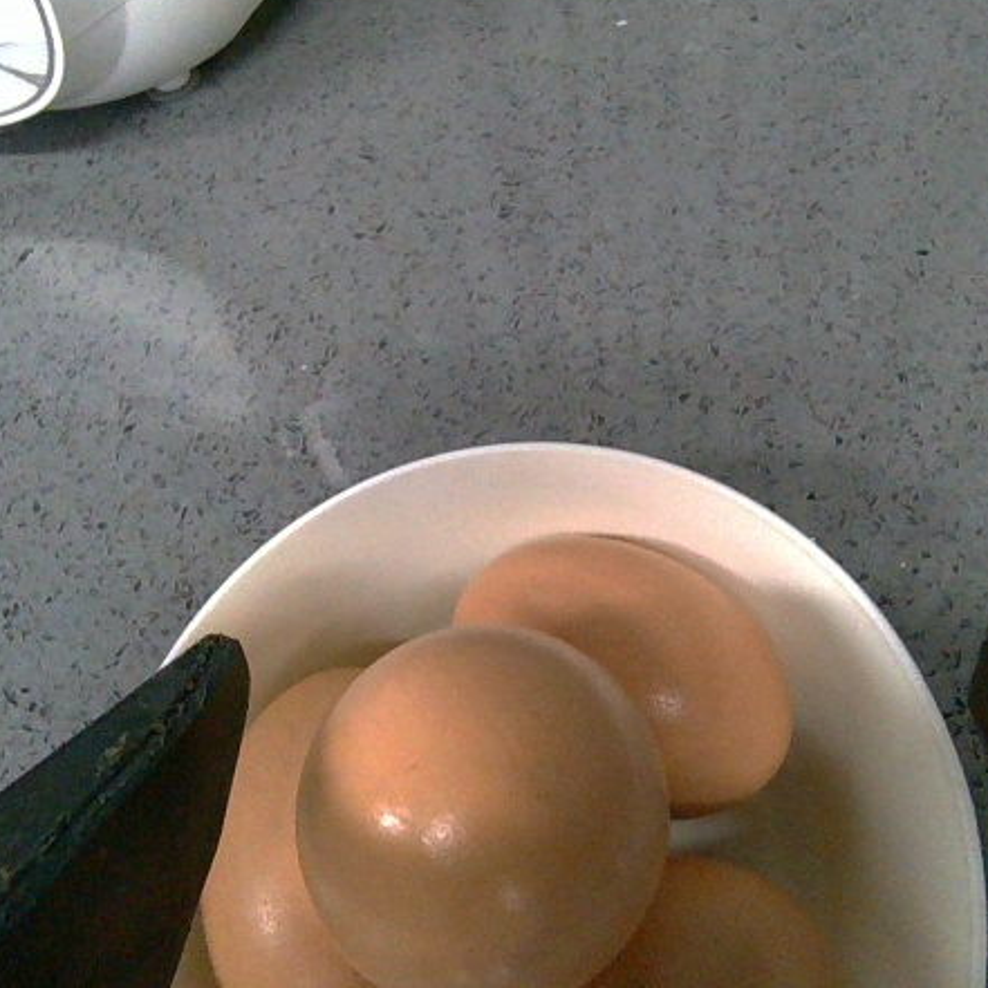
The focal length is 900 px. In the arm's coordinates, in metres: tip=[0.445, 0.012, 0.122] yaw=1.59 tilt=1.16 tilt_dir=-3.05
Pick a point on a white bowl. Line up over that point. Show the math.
White bowl: at (879, 765)
Where the gripper would land: (591, 661)
Gap right in the image ≈ 0.036 m
Gap up in the image ≈ -0.003 m
Image right, in the arm's axes = (cos(yaw), sin(yaw)) = (cos(1.59), sin(1.59)) = (-0.019, 1.000)
Image up, in the arm's axes = (-sin(yaw), cos(yaw)) = (-1.000, -0.019)
Move = gap right × image right + gap up × image up = 0.036 × (-0.019, 1.000) + (-0.003) × (-1.000, -0.019) = (0.002, 0.036) m
Target = tip + move = (0.445, 0.012) + (0.002, 0.036) = (0.447, 0.048) m
Length of the move = √(0.002² + 0.036²) = 0.036 m
Already lined up (within 0.02 m)? 0.036 ≥ 0.02, so no
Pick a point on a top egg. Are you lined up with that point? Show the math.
Top egg: at (478, 812)
Where the gripper would land: (591, 661)
Gap right in the image ≈ -0.010 m
Gap up in the image ≈ -0.019 m
Image right, in the arm's axes = (cos(yaw), sin(yaw)) = (cos(1.59), sin(1.59)) = (-0.019, 1.000)
Image up, in the arm's axes = (-sin(yaw), cos(yaw)) = (-1.000, -0.019)
Move = gap right × image right + gap up × image up = -0.010 × (-0.019, 1.000) + (-0.019) × (-1.000, -0.019) = (0.019, -0.010) m
Target = tip + move = (0.445, 0.012) + (0.019, -0.010) = (0.464, 0.002) m
Length of the move = √(0.019² + (-0.010)²) = 0.021 m
Lined up (within 0.02 m)? 0.021 ≥ 0.02, so no
